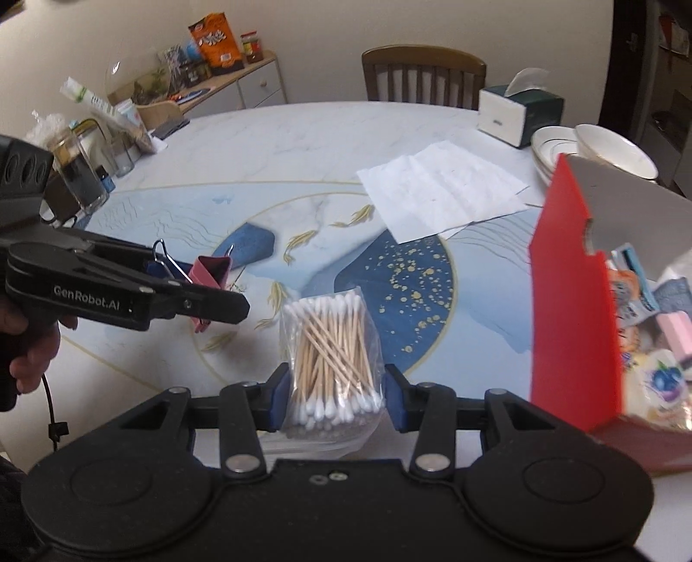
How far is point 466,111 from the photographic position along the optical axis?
0.494m

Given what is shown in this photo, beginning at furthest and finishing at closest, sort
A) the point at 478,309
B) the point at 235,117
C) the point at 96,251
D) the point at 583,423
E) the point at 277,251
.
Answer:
the point at 235,117
the point at 277,251
the point at 478,309
the point at 96,251
the point at 583,423

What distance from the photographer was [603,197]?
0.199 m

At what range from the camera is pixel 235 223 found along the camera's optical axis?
0.360 m

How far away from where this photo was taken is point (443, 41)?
83.2cm

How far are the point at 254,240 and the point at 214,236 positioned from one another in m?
0.059

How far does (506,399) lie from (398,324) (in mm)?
169

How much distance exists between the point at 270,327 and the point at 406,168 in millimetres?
260

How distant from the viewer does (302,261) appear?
306 mm

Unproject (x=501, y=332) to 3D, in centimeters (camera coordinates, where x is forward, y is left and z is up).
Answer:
(23.1, -12.7, -2.9)

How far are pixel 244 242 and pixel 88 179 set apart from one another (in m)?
0.421

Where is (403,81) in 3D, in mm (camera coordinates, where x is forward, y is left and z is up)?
(1001, -238, 809)

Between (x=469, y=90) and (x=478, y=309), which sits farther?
(x=469, y=90)

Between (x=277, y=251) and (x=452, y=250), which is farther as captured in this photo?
(x=277, y=251)

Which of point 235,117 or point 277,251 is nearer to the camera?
point 277,251

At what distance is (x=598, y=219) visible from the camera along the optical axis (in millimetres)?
216

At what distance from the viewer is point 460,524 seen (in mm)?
39

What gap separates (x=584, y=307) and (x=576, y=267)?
33 mm

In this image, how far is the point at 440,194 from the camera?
1.111 feet

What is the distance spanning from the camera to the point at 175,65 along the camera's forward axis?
0.857m

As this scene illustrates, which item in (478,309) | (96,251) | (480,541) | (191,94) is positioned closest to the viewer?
(480,541)

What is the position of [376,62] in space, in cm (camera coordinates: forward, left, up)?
(93.9, -13.2, 84.8)

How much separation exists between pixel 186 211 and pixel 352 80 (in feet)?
3.348
